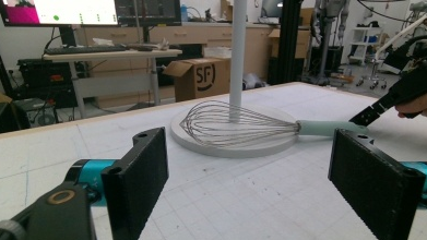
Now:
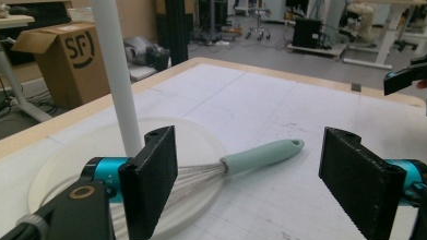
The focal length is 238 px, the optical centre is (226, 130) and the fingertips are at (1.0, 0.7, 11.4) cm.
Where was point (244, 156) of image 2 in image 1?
[315, 123]
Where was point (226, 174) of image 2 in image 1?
[298, 133]
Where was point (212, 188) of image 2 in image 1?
[285, 139]
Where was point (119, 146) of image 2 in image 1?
[224, 112]
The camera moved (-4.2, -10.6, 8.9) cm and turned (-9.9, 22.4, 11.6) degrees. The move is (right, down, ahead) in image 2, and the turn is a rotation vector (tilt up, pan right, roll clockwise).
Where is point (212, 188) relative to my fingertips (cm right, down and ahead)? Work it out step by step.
In image 1: (285, 139)
Lens distortion: small
With the camera's turn undone = (285, 139) rotated by (9.9, -22.4, -11.6) degrees = (187, 95)
Shift in y = 95 - 188 = -93 px
Pixels from centre = 95 - 130 = -35 px
Depth = (focal length * move down - pixels from centre * move ahead) / shift = (238 * (-10.6) - (-35) * 8.9) / (-93) = (-2522.8 - (-311.5)) / (-93) = -2211.3 / (-93) = 23.8 cm
Right of the camera = (x - centre x) * depth / focal length = (212 - 226) * 23.8 / 238 = -1.4 cm
Down from the camera = (y - centre y) * depth / focal length = (188 - 130) * 23.8 / 238 = 5.8 cm
From the fingertips = (right, down, depth) - fingertips = (-1.4, 5.8, 23.8) - (1.0, 0.7, 11.4) = (-2.4, 5.1, 12.4) cm
Would the fingertips close on that exact spot? no
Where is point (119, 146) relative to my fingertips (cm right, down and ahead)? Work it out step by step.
In image 1: (224, 112)
Lens distortion: small
With the camera's turn undone = (224, 112) rotated by (9.9, -22.4, -11.6) degrees = (116, 77)
Shift in y = 77 - 146 = -69 px
Pixels from centre = 77 - 130 = -53 px
Depth = (focal length * move down - pixels from centre * move ahead) / shift = (238 * (-10.6) - (-53) * 8.9) / (-69) = (-2522.8 - (-471.7)) / (-69) = -2051.1 / (-69) = 29.7 cm
Right of the camera = (x - centre x) * depth / focal length = (119 - 226) * 29.7 / 238 = -13.4 cm
Down from the camera = (y - centre y) * depth / focal length = (146 - 130) * 29.7 / 238 = 2.0 cm
From the fingertips = (right, down, depth) - fingertips = (-13.4, 2.0, 29.7) - (1.0, 0.7, 11.4) = (-14.4, 1.3, 18.3) cm
Would the fingertips close on that exact spot? no
